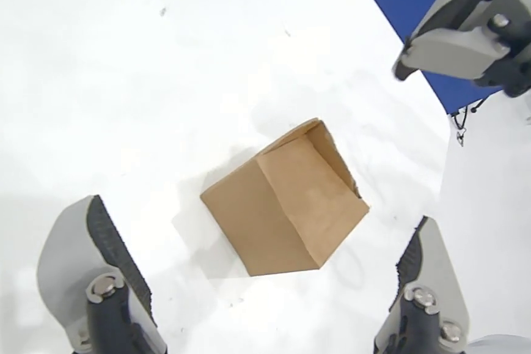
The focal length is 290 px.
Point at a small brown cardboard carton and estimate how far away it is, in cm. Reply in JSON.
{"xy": [308, 208], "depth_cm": 19.6}
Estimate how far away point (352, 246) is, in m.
0.332
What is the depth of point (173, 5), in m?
0.265
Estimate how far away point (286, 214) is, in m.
0.183
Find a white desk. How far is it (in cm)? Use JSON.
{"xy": [69, 30], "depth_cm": 20.4}
